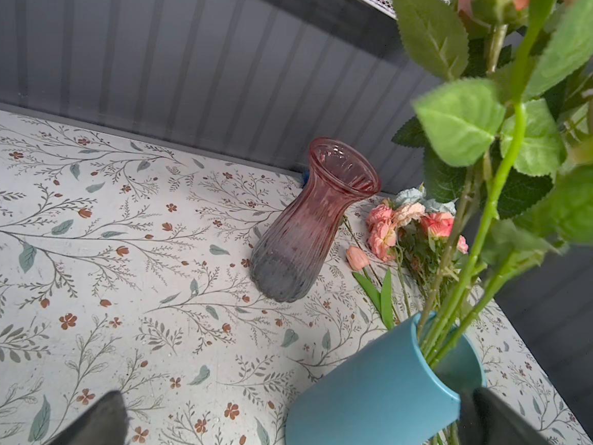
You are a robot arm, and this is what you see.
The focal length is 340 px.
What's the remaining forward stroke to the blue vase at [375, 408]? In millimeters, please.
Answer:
123
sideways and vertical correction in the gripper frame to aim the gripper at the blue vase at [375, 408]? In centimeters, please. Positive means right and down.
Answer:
6.7, 17.3
